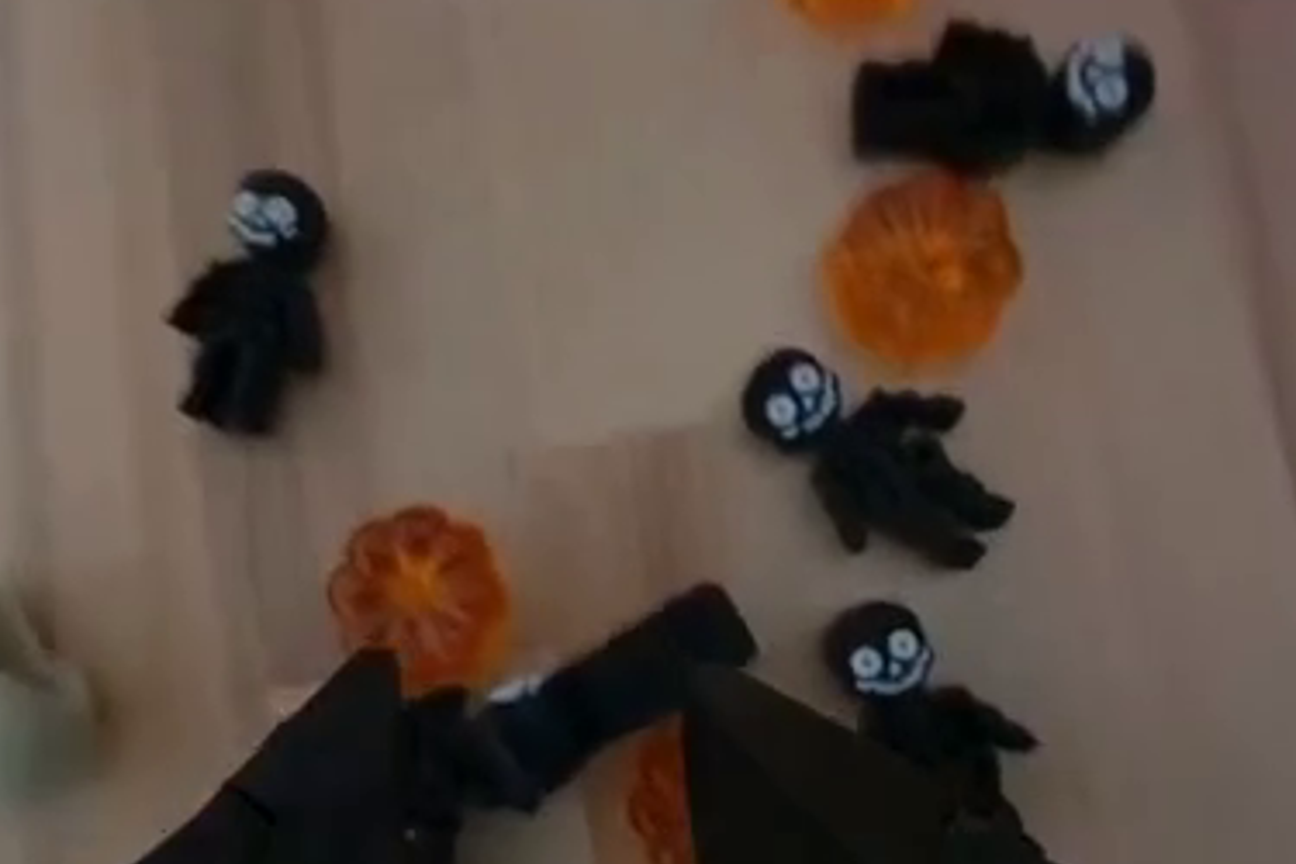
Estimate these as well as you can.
Q: If the robot was trying to centre the orange Halloween decoration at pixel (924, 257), did its aim overshoot to the right?
A: no
Q: To look directly at the orange Halloween decoration, should a person sharing the camera's viewpoint turn right or left?
A: right
